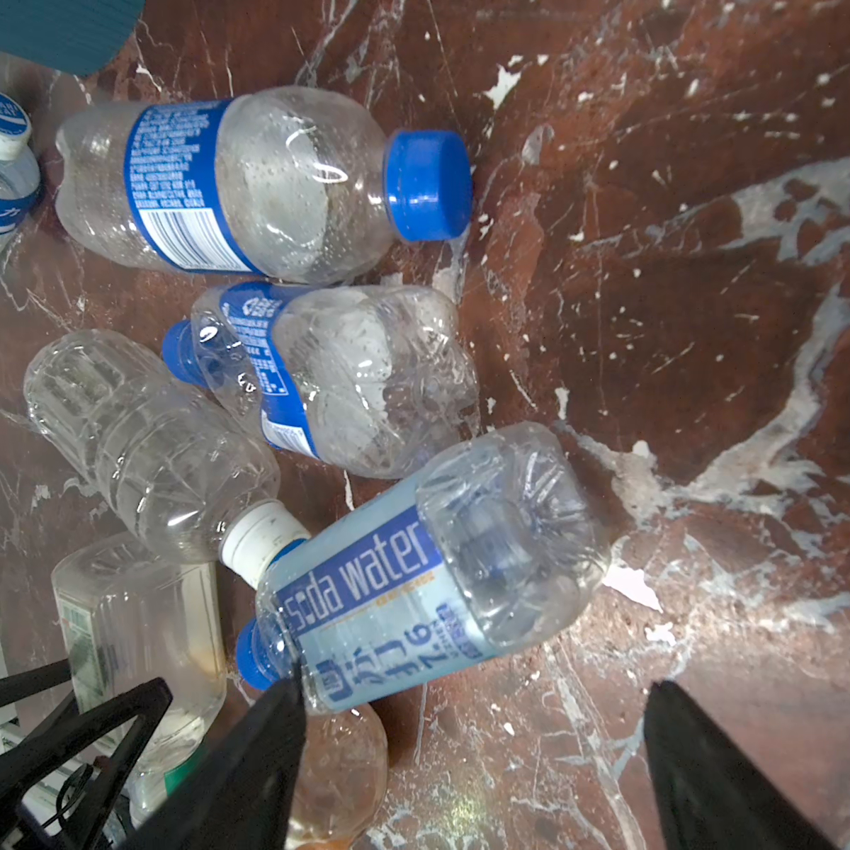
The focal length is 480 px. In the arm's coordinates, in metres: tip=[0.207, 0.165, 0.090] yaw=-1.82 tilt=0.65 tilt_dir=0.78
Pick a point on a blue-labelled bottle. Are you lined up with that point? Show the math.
Blue-labelled bottle: at (465, 564)
Spot straight below the gripper: (524, 634)
Offset right in the picture ≈ -0.014 m
Offset up in the picture ≈ 0.015 m
Picture right, in the arm's axes = (cos(yaw), sin(yaw)) = (cos(-1.82), sin(-1.82)) = (-0.247, -0.969)
Picture up, in the arm's axes = (-sin(yaw), cos(yaw)) = (0.969, -0.247)
Move = offset right * picture right + offset up * picture up = -0.014 * (-0.247, -0.969) + 0.015 * (0.969, -0.247) = (0.018, 0.010) m
Target = tip + move = (0.207, 0.165) + (0.018, 0.010) = (0.225, 0.175) m
Length of the move = sqrt(0.018^2 + 0.010^2) = 0.021 m
Lined up (within 0.02 m)? 0.021 >= 0.02, so no
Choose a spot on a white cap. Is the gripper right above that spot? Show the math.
White cap: at (266, 529)
Spot straight below the gripper: (524, 634)
Offset right in the picture ≈ -0.122 m
Offset up in the picture ≈ -0.002 m
Picture right, in the arm's axes = (cos(yaw), sin(yaw)) = (cos(-1.82), sin(-1.82)) = (-0.247, -0.969)
Picture up, in the arm's axes = (-sin(yaw), cos(yaw)) = (0.969, -0.247)
Move = offset right * picture right + offset up * picture up = -0.122 * (-0.247, -0.969) + (-0.002) * (0.969, -0.247) = (0.028, 0.119) m
Target = tip + move = (0.207, 0.165) + (0.028, 0.119) = (0.235, 0.284) m
Length of the move = sqrt(0.028^2 + 0.119^2) = 0.122 m
Lined up (within 0.02 m)? 0.122 >= 0.02, so no
